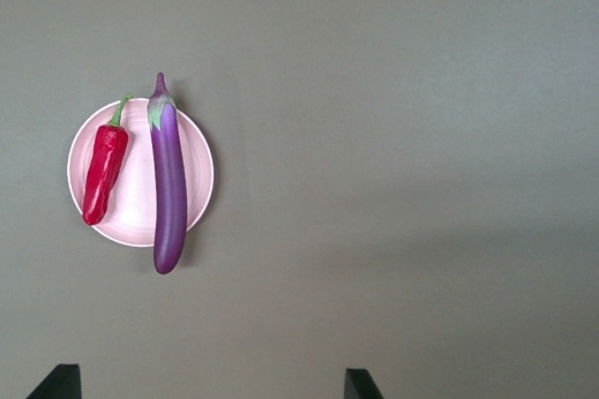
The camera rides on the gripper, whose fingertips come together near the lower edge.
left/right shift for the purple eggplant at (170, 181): 78 mm left.
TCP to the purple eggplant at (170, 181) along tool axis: 394 mm.
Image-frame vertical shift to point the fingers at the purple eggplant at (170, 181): Up.
